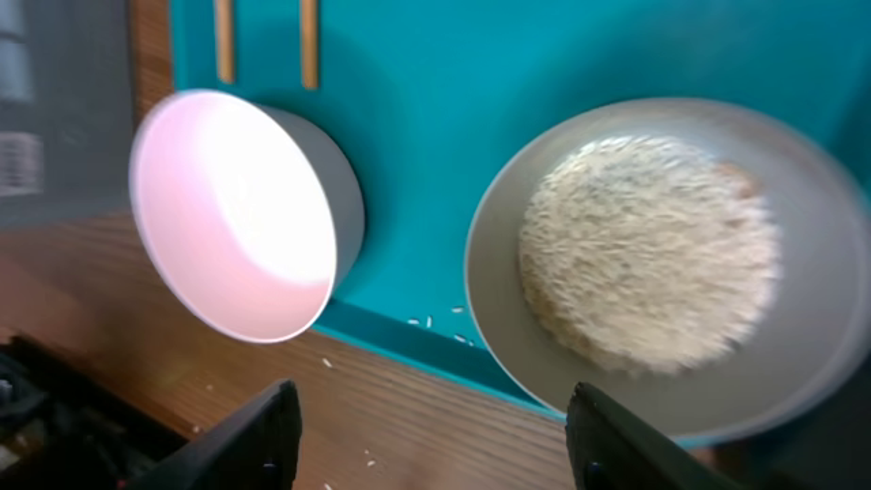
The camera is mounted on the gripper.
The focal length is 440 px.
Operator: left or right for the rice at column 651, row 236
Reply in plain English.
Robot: To line up with the rice at column 651, row 236, the gripper must shift right.
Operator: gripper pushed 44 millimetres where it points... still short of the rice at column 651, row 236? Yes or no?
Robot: yes
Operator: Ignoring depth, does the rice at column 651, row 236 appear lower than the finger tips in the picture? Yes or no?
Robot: No.
